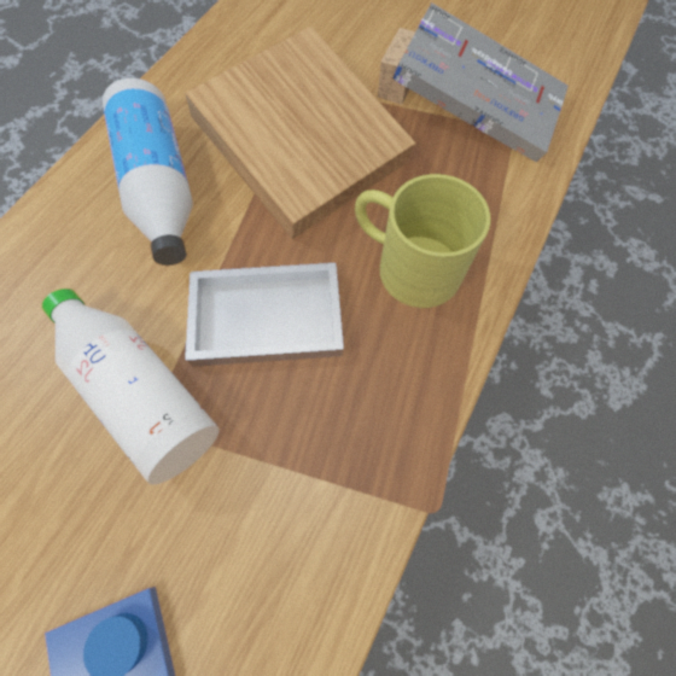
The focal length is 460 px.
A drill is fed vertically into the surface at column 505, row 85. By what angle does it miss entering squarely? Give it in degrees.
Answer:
15°
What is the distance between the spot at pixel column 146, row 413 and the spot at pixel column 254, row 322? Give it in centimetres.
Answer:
13 centimeters
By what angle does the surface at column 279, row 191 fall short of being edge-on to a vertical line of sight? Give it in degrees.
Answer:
79°
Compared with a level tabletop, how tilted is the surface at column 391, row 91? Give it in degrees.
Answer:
90°
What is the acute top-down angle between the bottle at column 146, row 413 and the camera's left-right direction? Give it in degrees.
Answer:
46°
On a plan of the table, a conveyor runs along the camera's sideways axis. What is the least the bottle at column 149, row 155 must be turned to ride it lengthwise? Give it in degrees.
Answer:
72°
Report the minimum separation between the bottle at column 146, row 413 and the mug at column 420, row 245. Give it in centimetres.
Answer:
20 centimeters
